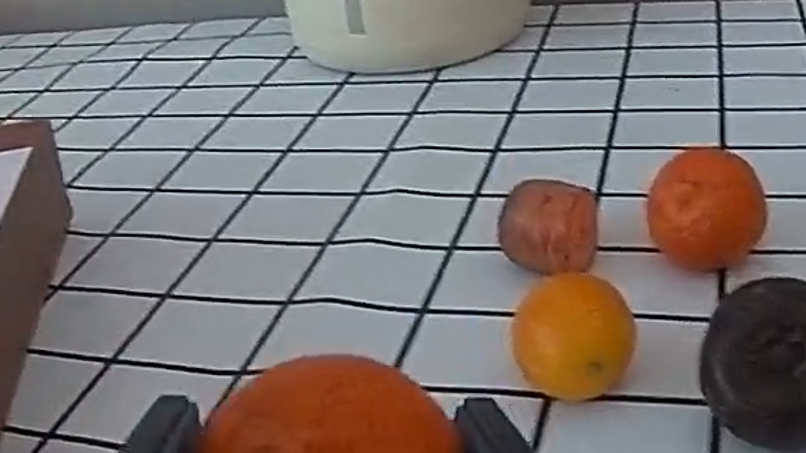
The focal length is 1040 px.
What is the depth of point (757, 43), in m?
0.49
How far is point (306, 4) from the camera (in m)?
0.54
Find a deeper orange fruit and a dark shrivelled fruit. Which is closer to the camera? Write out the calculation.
Deeper orange fruit: at (704, 205), depth ~ 30.7 cm
Dark shrivelled fruit: at (782, 350), depth ~ 23.4 cm
Depths: 23.4 < 30.7
Closer: dark shrivelled fruit
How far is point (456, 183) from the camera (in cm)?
40.9
